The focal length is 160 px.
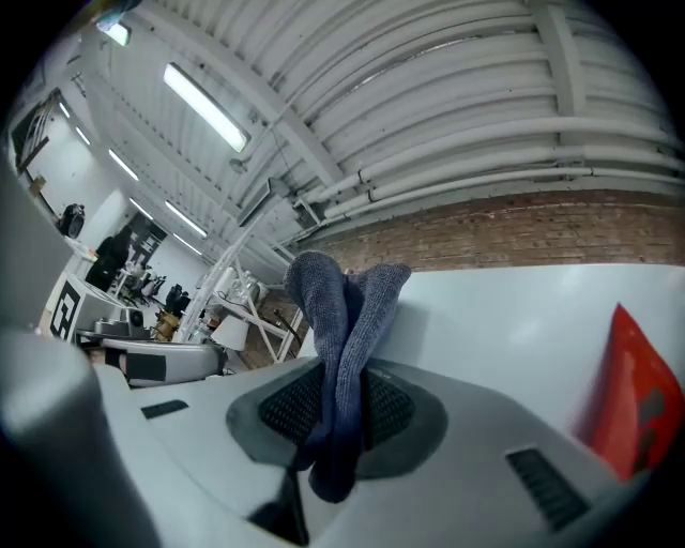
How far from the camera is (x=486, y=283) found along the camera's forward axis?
0.295ft

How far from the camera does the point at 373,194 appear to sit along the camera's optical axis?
1067 mm

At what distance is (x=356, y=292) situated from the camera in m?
0.105

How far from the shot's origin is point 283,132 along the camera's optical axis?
0.983m

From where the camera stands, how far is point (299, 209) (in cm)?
156.3

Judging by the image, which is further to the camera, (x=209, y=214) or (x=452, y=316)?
(x=209, y=214)

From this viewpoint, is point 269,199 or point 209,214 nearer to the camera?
point 269,199

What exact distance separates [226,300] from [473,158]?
5.172ft

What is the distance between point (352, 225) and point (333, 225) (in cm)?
31.8

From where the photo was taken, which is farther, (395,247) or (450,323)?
(395,247)

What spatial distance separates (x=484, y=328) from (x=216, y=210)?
150.34 inches

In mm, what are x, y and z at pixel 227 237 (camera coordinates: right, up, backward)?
(-2828, 1023, -3506)

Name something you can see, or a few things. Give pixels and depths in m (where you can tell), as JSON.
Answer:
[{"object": "cloth", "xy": [340, 352], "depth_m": 0.091}, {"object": "fridge door", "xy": [503, 320]}]

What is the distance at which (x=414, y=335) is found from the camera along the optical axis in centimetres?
10.4

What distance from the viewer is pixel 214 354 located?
3.82 inches

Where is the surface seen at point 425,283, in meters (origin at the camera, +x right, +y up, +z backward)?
(0.067, -0.004, -0.120)

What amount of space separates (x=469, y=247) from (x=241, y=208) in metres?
3.024

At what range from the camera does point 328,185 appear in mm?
1332
